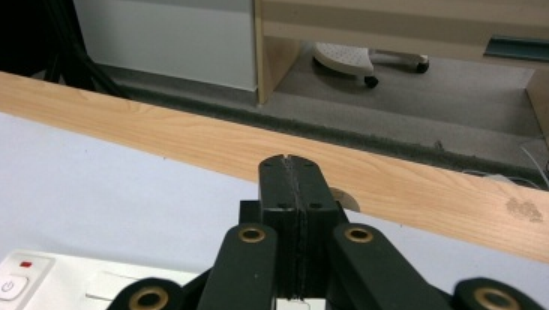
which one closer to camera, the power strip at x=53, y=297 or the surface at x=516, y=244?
The power strip at x=53, y=297
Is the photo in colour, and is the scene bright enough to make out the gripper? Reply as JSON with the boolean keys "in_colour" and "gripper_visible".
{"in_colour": true, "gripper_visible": true}
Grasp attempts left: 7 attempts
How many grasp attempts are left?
There are 7 attempts left.
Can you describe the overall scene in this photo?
A black gripper with brass-coloured rings at its joints points out over a desk with a pale surface and a wood-grain edge. A white electrical item sits at the lower left. Beyond the desk are a grey floor, other furniture and the wheeled base of a chair.
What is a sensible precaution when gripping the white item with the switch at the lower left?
Hold it by its plastic casing and avoid pressing the switch by accident.
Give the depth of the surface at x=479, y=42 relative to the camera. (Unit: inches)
43.1 in
